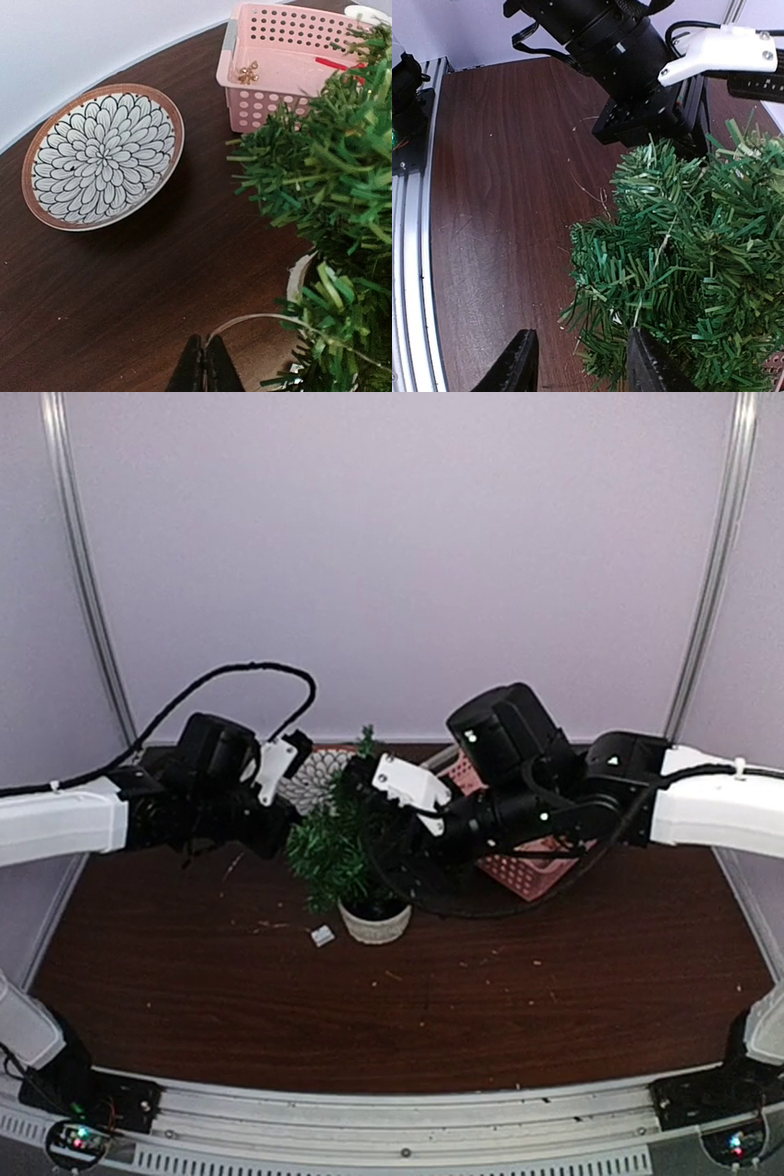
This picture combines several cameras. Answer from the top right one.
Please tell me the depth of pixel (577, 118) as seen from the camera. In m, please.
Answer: About 0.456m
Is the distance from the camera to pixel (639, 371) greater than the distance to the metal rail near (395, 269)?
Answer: Nope
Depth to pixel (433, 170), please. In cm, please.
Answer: About 38.4cm
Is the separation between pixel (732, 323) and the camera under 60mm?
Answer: Nope
